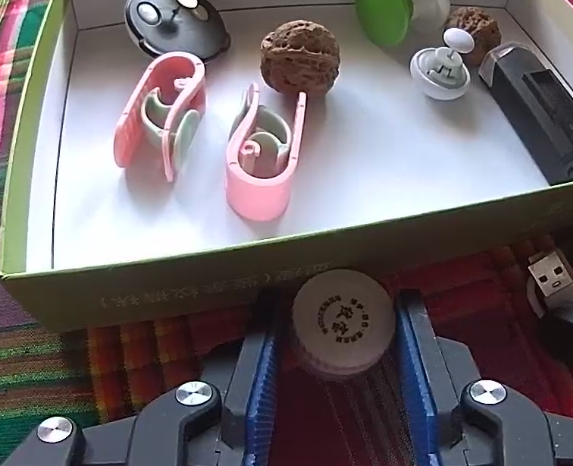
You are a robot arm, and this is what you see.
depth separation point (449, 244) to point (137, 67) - 0.050 m
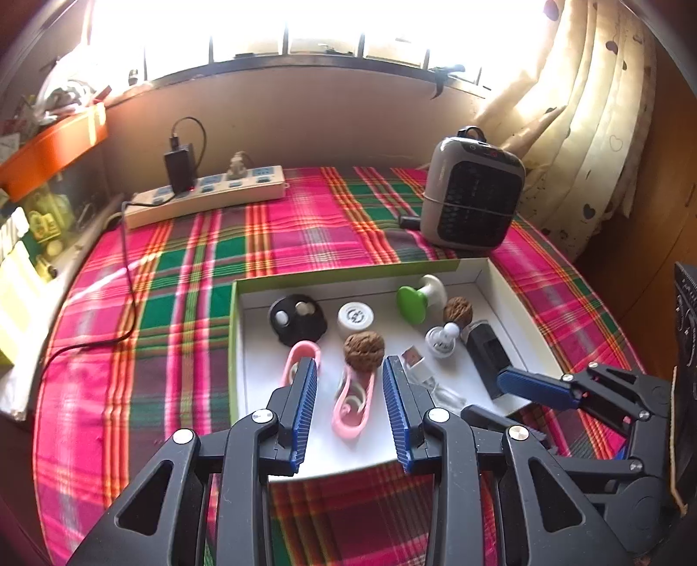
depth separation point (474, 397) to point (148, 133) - 0.150 m
